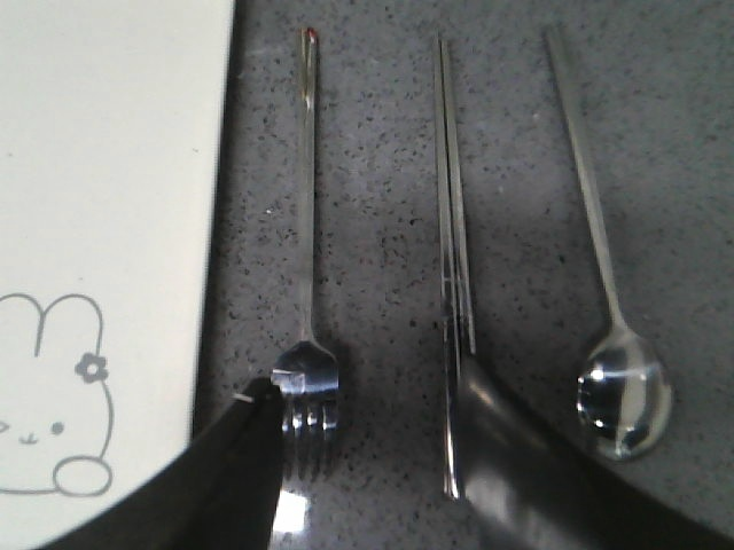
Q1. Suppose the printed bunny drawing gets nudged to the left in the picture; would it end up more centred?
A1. No.

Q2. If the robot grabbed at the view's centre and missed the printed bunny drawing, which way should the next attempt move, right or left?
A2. Left.

